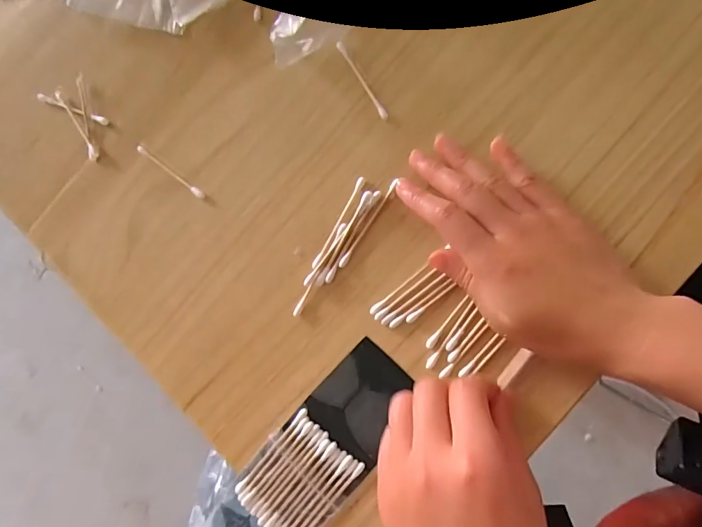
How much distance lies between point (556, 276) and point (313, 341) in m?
0.161

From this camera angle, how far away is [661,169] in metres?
0.254

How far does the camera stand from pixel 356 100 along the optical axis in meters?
0.304

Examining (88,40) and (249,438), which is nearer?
(249,438)

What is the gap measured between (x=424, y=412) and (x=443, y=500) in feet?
0.144

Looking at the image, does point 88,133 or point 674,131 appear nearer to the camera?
point 674,131

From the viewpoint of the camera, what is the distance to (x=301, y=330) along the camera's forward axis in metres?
0.296

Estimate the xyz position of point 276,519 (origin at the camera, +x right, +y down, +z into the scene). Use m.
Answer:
(-0.048, 0.167, 0.282)

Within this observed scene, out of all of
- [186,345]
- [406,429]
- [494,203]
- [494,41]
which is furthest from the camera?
[186,345]

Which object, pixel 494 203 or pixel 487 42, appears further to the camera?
pixel 487 42

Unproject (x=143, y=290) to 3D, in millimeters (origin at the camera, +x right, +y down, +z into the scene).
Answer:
(-153, 20, 325)

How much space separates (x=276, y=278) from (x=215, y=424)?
0.110 metres

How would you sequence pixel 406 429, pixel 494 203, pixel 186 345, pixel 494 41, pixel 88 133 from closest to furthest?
pixel 406 429, pixel 494 203, pixel 494 41, pixel 186 345, pixel 88 133

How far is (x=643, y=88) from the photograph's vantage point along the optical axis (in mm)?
262

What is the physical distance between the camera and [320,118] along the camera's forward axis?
0.310 metres

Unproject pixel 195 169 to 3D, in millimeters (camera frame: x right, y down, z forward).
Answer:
(-115, -70, 326)

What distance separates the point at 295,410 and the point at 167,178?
19.7cm

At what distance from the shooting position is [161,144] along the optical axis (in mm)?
333

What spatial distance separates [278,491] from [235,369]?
8.5 cm

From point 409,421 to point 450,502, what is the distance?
0.046 meters

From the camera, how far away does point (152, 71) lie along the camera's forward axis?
34.8 cm

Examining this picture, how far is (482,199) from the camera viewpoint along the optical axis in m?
0.249

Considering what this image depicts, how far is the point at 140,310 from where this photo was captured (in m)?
0.325
